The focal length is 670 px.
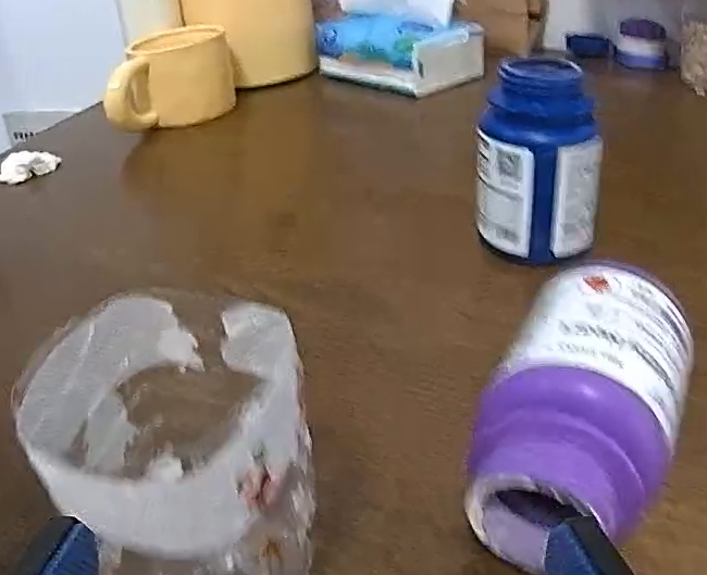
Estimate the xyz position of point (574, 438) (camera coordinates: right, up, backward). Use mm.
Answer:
(59, -39, -168)

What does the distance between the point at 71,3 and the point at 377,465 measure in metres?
1.163

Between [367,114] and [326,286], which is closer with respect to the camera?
[326,286]

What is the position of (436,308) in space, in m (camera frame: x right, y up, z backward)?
(0.040, -0.010, -0.318)

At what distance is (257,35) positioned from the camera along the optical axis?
626mm

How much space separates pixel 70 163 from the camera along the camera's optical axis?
53.9cm

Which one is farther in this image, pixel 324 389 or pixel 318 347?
pixel 318 347

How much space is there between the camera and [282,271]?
358 mm

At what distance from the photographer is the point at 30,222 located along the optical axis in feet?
1.467

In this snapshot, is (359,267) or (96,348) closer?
(96,348)

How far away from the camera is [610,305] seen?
8.02 inches

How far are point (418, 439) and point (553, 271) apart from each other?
0.448 ft

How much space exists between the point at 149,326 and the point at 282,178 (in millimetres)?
294

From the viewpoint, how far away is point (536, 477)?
16.4 cm

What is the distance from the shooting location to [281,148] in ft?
1.678

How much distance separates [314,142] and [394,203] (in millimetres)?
130

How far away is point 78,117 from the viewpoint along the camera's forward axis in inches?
25.81

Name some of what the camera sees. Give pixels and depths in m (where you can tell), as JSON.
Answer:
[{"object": "clear plastic cup", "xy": [181, 474]}, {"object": "blue bottle", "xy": [536, 170], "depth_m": 0.308}, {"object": "purple bottle", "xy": [594, 398], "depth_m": 0.174}, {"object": "yellow mug", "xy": [175, 77], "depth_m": 0.559}]
